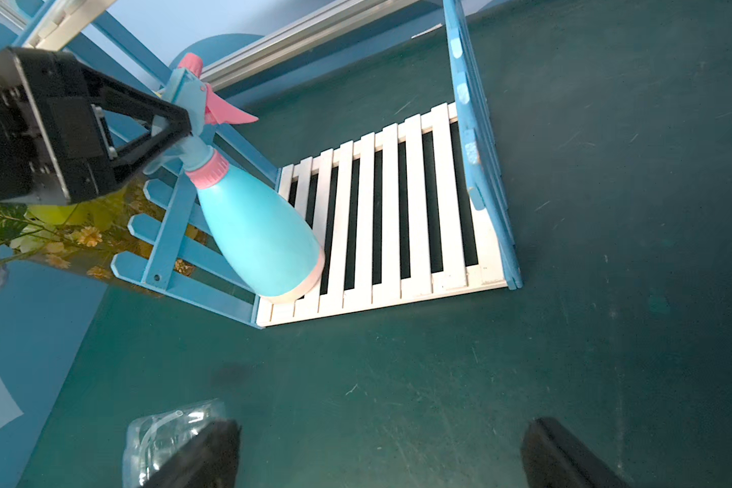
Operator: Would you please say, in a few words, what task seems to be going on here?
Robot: Moving a spray bottle at a slatted rack
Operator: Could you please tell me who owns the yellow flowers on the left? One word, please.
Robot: Unknown
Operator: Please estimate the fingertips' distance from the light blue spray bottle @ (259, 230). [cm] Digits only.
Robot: 24.9
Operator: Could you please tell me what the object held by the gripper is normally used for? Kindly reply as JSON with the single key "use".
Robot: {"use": "spraying liquid"}
